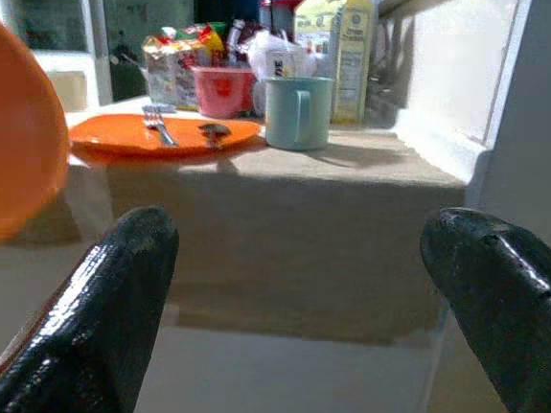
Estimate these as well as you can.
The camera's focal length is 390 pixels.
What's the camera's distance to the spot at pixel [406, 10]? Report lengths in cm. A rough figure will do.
63 centimetres.
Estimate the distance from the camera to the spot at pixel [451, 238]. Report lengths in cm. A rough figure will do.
9 centimetres.
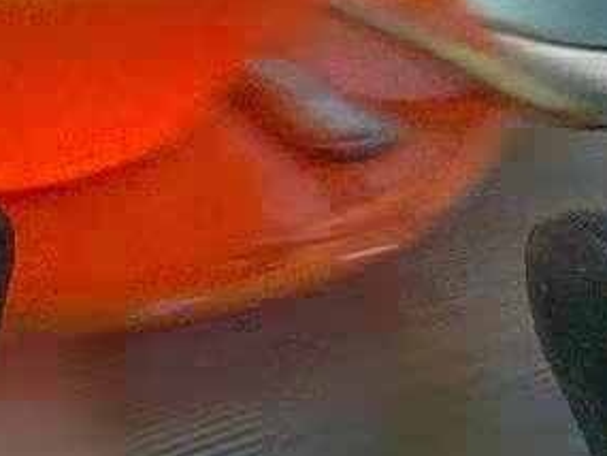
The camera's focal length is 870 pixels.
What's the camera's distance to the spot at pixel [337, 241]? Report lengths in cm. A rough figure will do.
14 centimetres.
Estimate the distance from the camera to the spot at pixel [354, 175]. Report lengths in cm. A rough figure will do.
17 centimetres.
